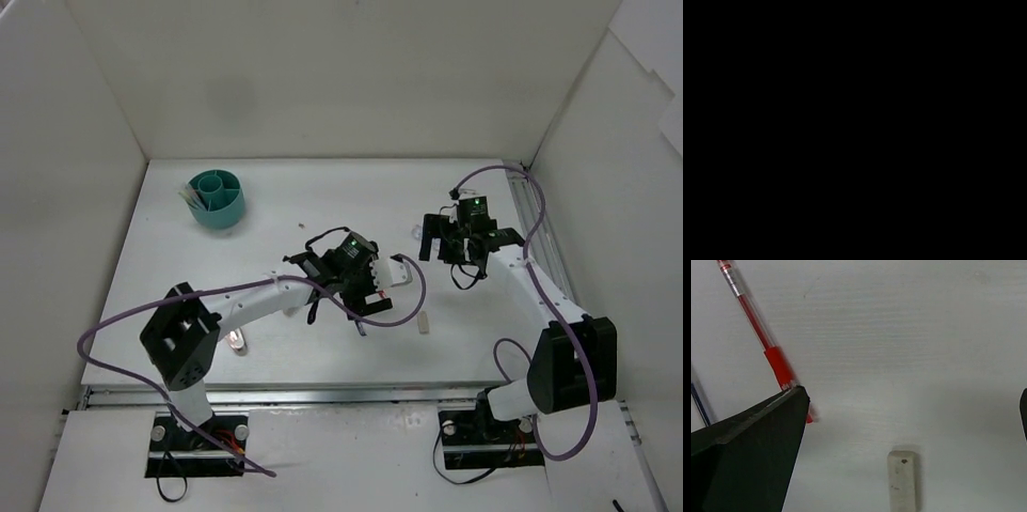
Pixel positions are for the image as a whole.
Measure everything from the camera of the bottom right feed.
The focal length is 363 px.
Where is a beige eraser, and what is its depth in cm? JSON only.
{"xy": [903, 485], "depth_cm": 27.3}
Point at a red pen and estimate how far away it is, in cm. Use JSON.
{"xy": [763, 341], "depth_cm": 27.8}
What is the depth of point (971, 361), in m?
0.257
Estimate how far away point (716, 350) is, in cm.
29.1
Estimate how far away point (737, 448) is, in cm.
9.4
